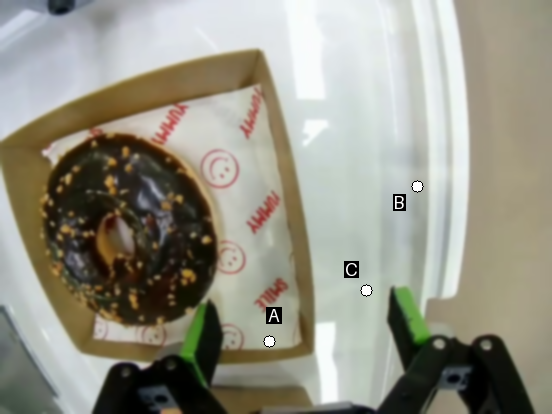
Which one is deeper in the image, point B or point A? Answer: Point A
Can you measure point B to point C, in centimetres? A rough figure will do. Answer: Roughly 6 cm
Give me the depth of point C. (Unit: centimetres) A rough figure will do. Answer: Roughly 15 cm
